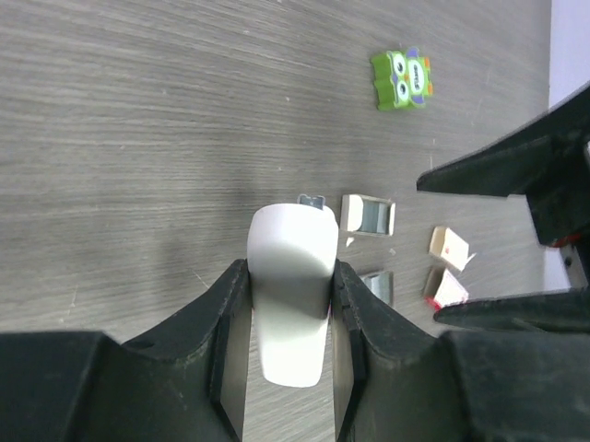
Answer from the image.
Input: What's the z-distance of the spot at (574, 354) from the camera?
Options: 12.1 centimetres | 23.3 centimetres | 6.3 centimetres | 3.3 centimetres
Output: 3.3 centimetres
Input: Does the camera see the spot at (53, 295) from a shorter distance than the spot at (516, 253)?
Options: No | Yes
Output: Yes
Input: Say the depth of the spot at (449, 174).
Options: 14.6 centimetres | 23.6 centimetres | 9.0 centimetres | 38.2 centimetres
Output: 23.6 centimetres
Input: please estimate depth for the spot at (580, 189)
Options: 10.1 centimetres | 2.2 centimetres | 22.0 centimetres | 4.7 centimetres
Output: 22.0 centimetres
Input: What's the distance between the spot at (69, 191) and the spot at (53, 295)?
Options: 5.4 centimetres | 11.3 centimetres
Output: 5.4 centimetres
